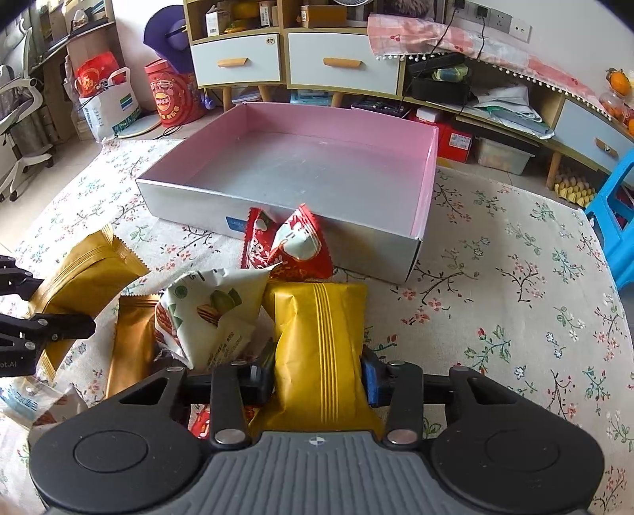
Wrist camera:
Prompt: What is the distance between the camera and the point at (251, 390)?
A: 19.3 cm
B: 9.0 cm
Response: B

Prompt: What is the distance between the camera and the point at (488, 82)?
A: 68.3 cm
B: 35.6 cm
Response: A

Prompt: What is the distance between the camera and the point at (158, 330)?
A: 23.7 cm
B: 14.9 cm
C: 37.8 cm
D: 9.4 cm
Response: B

Prompt: What is the distance between the camera and the point at (125, 307)?
A: 63.4 cm
B: 17.4 cm
C: 33.2 cm
Response: B

